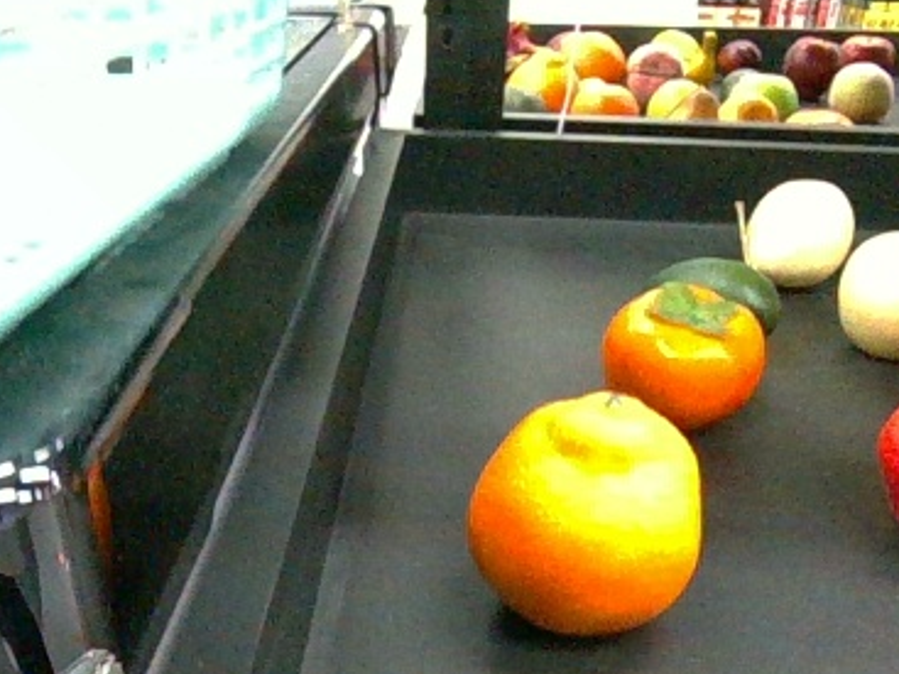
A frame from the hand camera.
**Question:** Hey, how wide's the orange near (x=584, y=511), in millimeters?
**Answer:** It measures about 86 mm.

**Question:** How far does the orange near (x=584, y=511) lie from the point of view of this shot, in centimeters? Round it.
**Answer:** It's about 35 cm away.

